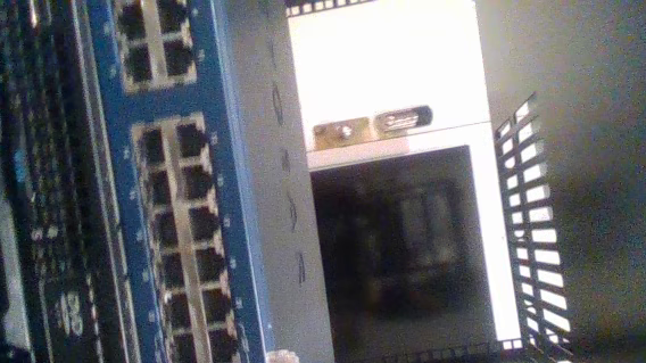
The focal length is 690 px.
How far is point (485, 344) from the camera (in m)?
0.948
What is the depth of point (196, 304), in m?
0.243
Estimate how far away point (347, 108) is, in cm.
118.6
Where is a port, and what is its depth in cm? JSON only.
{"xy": [152, 27], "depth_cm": 24.0}
